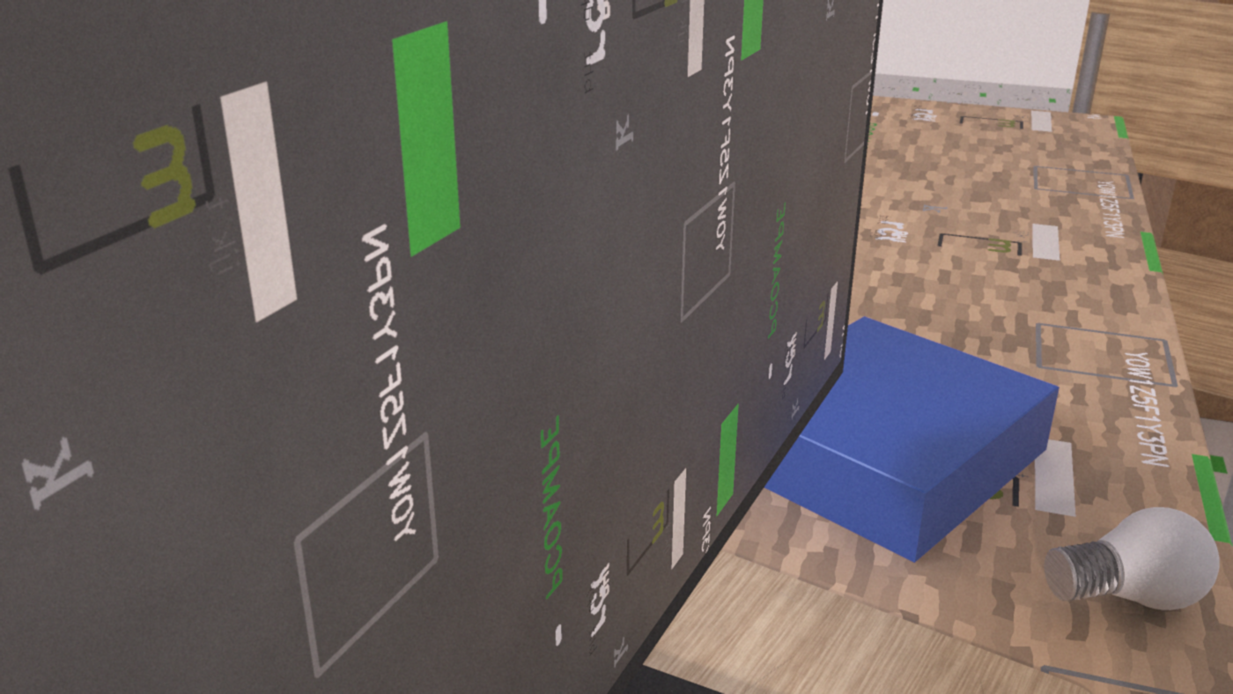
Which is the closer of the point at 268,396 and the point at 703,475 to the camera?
the point at 268,396

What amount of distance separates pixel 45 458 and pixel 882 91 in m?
4.545

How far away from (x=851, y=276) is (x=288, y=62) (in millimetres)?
403

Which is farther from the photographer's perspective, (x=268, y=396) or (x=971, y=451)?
(x=971, y=451)

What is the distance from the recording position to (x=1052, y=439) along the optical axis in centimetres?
69.7

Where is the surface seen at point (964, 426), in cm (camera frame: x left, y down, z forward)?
(-18.9, 4.3, 62.6)

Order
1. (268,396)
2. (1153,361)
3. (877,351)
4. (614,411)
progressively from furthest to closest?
(1153,361), (877,351), (614,411), (268,396)

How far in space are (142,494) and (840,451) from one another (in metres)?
0.474

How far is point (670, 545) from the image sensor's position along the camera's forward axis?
1.281ft

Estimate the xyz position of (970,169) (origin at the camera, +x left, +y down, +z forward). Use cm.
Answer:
(-35.0, -17.5, 113.9)

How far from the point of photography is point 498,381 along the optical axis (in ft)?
0.848

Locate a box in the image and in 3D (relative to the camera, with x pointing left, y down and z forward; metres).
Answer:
(913,439), at (-0.158, 0.049, 0.615)

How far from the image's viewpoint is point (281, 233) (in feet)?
0.603

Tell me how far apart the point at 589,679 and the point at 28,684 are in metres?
0.211

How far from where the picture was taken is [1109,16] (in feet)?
5.845

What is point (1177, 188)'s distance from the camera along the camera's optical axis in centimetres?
211.7

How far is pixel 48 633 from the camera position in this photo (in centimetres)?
15.9

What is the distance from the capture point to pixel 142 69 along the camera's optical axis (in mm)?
153
